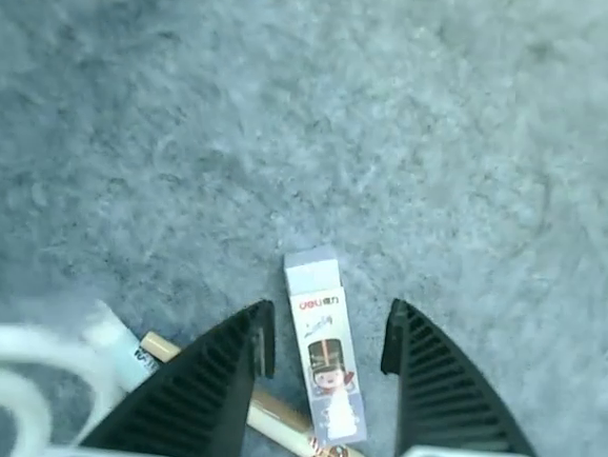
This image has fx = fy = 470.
Operator: quick q: the small white-and-blue rectangular eraser at pixel (323, 365) under 2 inches from the cam?
Robot: No.
Operator: How far away does the point at (582, 125) sit from the point where this was shot? Answer in inches.
Robot: Approx. 5.6 inches.
Operator: What depth would a depth sensor at the camera report for the point at (396, 62)? Answer in inches.
Robot: Approx. 5.4 inches.
Operator: Tell me the distance between the camera and the point at (550, 377). Answer in inches.
Robot: Approx. 6.4 inches.
